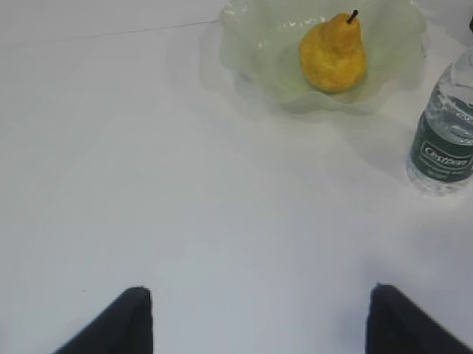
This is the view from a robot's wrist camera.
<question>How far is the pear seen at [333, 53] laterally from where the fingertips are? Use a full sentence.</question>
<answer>In the left-right direction, the pear seen at [333, 53] is displaced from the claw by 7.8 centimetres to the right.</answer>
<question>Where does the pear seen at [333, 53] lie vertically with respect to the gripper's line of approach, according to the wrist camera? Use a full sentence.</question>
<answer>The TCP, moving up or down in the tool frame to center on the pear seen at [333, 53], needs to go 2.2 centimetres up.</answer>
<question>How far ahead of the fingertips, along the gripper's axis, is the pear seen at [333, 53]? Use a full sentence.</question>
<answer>Moving straight along its axis, the tool tip reaches the level of the pear seen at [333, 53] after 41.1 centimetres.</answer>
